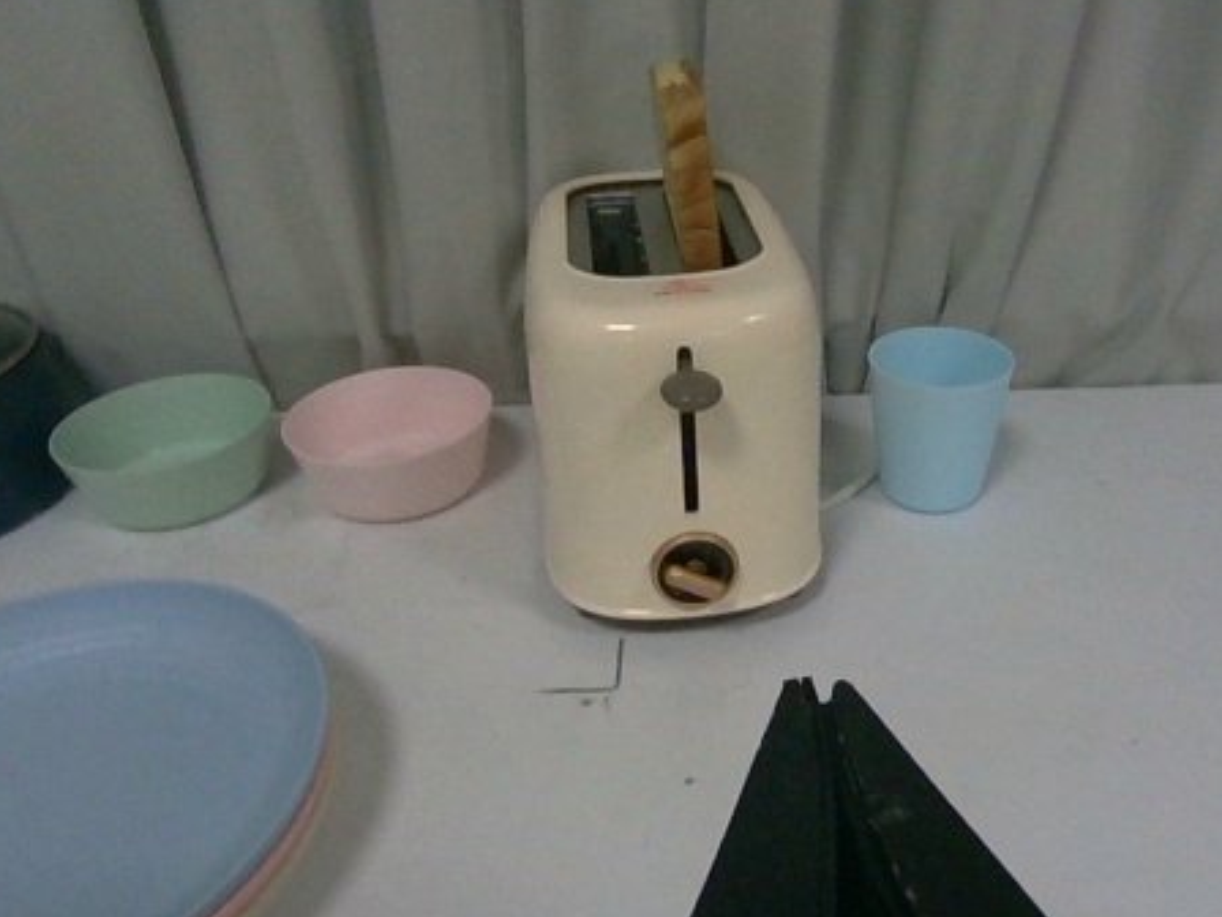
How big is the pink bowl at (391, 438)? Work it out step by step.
Real size ≈ 11.0 cm
Edges: (285, 443), (484, 443)
Apparent size = 484 − 285 = 199 px
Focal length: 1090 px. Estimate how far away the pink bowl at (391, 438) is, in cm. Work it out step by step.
Depth = focal length × real size ÷ apparent size = 1090 × 11.0 ÷ 199 = 60.3 cm
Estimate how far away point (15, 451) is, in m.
0.599
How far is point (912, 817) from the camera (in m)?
0.080
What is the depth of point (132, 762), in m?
0.441
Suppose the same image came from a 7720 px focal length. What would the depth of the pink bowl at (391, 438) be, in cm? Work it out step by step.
Depth = focal length × real size ÷ apparent size = 7720 × 11.0 ÷ 199 = 426.7 cm
